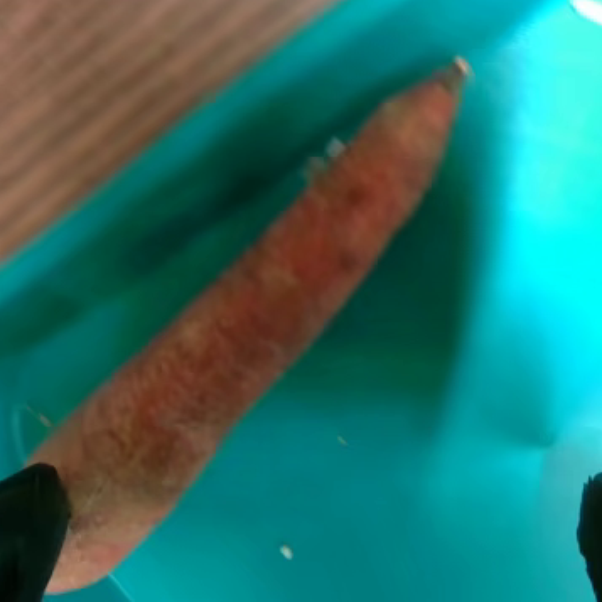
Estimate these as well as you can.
The separation between the fingertips and the small orange carrot at x=240, y=316 measures 3.4 centimeters.
